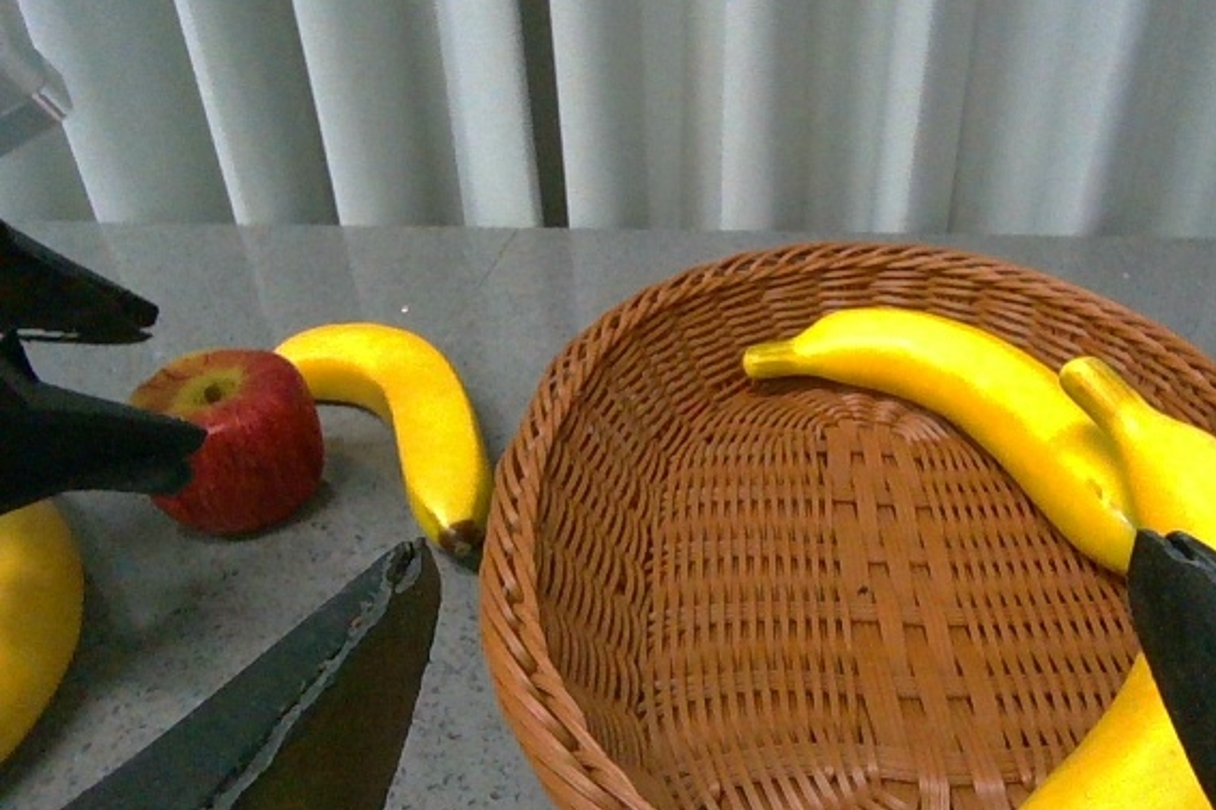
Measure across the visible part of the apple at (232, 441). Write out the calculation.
Actual span: about 7.5 cm
Edge pixels: (211, 351), (253, 530)
Span in the image = sqrt((253 - 211)^2 + (530 - 351)^2) = 184 px
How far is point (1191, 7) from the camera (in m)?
0.56
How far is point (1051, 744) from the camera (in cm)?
24.1
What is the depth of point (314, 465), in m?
0.35
